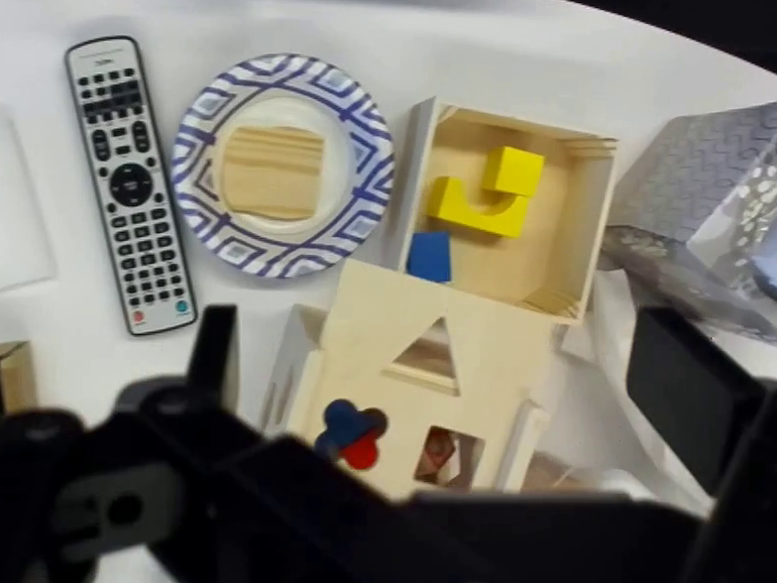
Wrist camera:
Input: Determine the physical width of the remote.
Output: Measured across, the remote comes to 4.9 cm.
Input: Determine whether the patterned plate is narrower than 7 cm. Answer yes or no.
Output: no
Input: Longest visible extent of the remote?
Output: In real life, the remote is about 20.5 cm long.
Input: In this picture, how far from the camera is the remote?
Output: The distance from the camera to the remote is 49.3 cm.
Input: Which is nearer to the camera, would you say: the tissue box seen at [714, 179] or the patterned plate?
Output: Looking at the tissue box seen at [714, 179] and the patterned plate, the camera sits closer to the tissue box.
